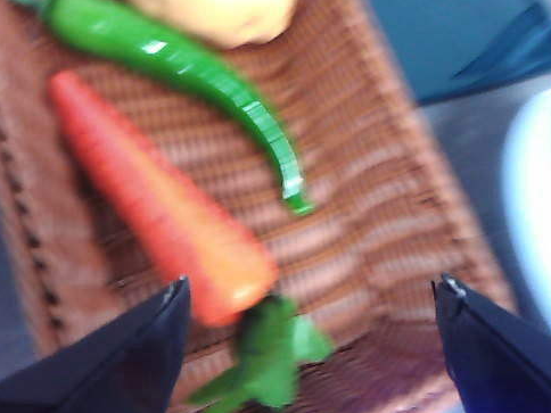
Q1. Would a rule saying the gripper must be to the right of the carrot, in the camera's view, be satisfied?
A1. yes

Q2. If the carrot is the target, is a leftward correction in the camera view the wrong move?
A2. no

